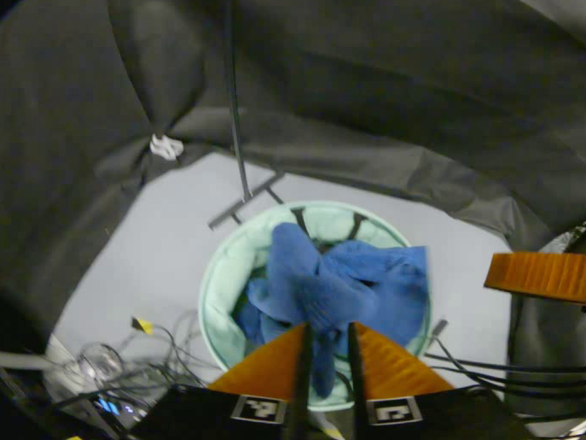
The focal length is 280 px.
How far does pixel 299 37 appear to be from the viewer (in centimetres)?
46.8

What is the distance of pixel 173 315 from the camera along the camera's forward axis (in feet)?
2.42

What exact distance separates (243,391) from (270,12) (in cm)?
64.9

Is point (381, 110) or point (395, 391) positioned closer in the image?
point (395, 391)

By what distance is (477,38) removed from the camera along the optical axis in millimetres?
318

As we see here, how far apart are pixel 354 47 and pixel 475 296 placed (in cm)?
96.3

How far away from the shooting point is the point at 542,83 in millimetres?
323

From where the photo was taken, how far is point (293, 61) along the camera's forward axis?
21.83 inches

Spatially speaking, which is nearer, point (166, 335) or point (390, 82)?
point (390, 82)

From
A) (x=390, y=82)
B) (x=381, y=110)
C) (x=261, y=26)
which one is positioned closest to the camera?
(x=261, y=26)

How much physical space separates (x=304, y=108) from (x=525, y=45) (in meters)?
0.62

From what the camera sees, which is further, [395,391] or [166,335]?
[166,335]

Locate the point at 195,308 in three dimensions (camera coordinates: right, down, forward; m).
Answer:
(-0.303, 0.302, 0.752)

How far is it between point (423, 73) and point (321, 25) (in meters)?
0.26

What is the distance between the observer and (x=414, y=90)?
533 millimetres

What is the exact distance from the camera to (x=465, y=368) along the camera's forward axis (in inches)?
25.75

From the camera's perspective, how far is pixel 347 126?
0.77 meters

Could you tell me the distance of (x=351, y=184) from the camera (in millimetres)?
944

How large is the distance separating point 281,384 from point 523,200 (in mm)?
1064

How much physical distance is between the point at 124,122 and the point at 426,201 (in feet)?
3.49

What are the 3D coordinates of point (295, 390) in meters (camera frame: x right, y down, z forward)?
(-0.002, 0.068, 0.079)

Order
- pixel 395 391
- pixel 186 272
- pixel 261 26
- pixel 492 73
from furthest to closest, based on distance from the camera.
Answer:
pixel 186 272 > pixel 261 26 > pixel 492 73 > pixel 395 391

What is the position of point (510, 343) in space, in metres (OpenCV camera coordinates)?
(0.783, 0.554, 0.676)
